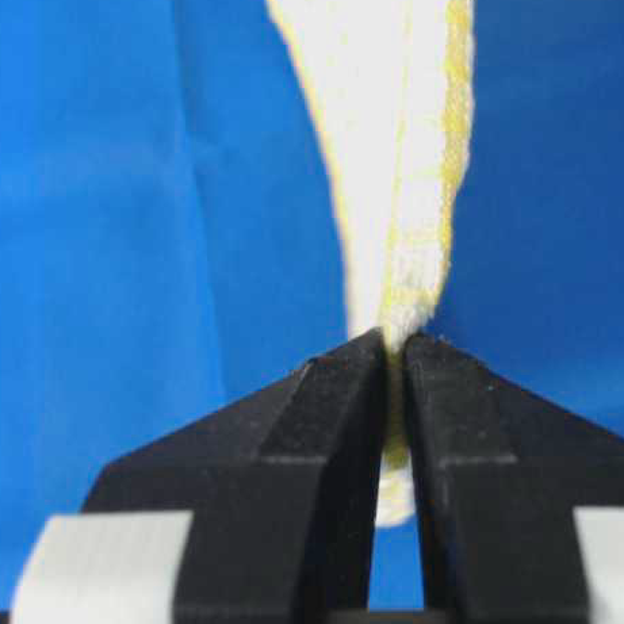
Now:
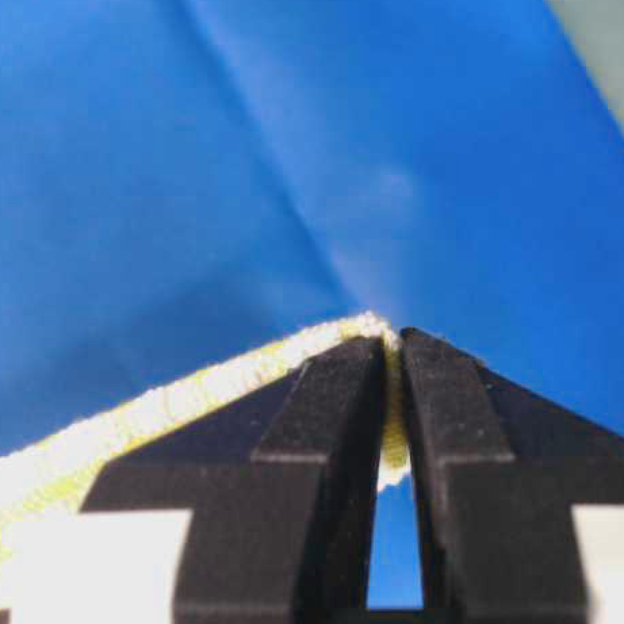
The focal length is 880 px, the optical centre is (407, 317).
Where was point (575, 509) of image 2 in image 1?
on the gripper
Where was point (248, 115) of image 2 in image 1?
out of view
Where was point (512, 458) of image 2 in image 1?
on the gripper
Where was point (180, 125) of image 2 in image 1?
out of view
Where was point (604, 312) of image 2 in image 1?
out of view
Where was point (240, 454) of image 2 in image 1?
on the gripper
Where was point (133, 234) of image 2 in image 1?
out of view
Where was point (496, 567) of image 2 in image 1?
on the gripper
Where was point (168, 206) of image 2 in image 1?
out of view
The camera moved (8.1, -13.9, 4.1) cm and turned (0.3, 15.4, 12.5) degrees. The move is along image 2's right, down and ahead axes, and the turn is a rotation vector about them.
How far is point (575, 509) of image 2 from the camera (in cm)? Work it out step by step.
In image 1: it moves with the camera, so can't triangulate
Depth ≈ 7.9 cm
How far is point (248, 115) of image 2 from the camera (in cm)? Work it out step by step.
In image 1: out of view, so can't triangulate
Depth ≈ 33.3 cm
